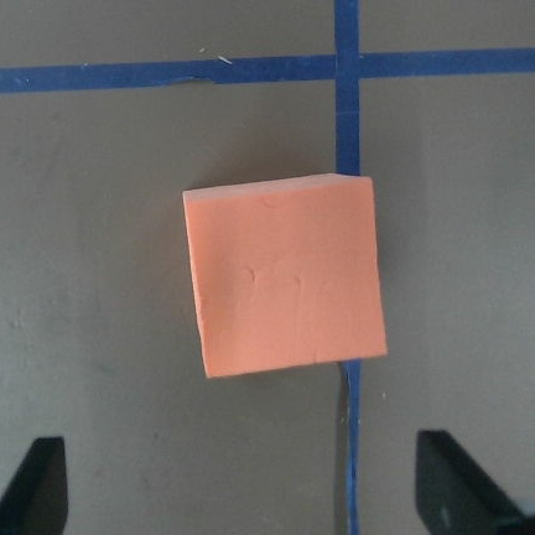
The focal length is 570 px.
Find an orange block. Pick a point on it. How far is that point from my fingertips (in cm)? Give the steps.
Where the fingertips would meet: pixel (238, 449), depth ≈ 16.0 cm
Orange block: pixel (281, 249), depth ≈ 18.4 cm
Ahead = object depth - fingertip depth = 18.4 - 16.0 = 2.4 cm
Right of the fingertips ≈ 1.6 cm
Down from the fingertips ≈ -5.5 cm
Distance = √(ahead² + right² + down²) = √(2.4² + 1.6² + (-5.5)²) = 6.2 cm
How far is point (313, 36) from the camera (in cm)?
23.2
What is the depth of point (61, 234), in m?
0.24
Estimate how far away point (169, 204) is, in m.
0.24
